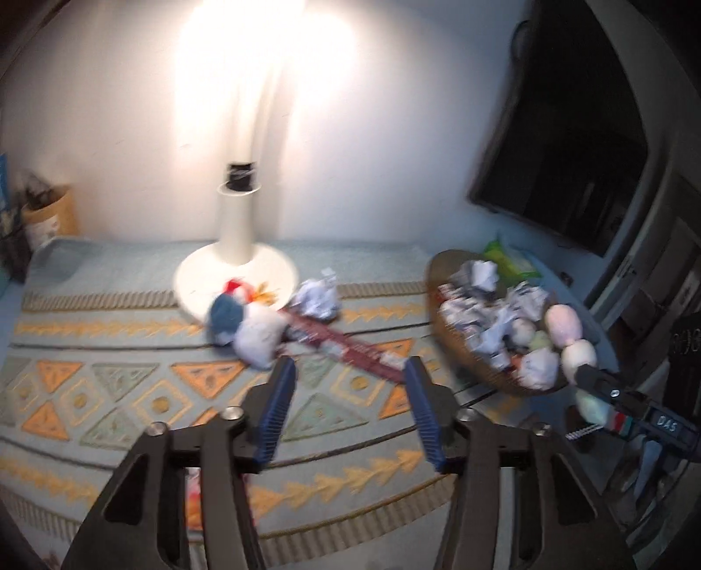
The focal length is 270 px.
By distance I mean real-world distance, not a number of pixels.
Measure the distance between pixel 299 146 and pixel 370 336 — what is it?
0.872 ft

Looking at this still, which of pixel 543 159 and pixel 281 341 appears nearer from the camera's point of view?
pixel 281 341

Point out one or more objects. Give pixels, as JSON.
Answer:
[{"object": "patterned rug", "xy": [110, 386]}]

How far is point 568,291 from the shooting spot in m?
0.453

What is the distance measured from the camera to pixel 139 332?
22.5cm

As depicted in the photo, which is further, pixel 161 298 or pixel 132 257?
pixel 132 257

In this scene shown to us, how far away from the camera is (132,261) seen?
0.954 feet

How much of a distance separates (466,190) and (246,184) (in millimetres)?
400

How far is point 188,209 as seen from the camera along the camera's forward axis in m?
0.323

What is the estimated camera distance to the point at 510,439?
0.065 m

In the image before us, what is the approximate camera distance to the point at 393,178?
0.403 m

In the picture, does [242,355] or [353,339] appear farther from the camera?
[353,339]

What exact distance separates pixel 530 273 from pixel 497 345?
0.362 metres

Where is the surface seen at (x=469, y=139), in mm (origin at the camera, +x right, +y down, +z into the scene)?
(213, -269, 382)

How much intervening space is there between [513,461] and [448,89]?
1.491ft

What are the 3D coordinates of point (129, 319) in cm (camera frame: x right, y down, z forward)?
(-24.6, 3.0, 23.0)

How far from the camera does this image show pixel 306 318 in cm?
28.6

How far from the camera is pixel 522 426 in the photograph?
25.6 centimetres
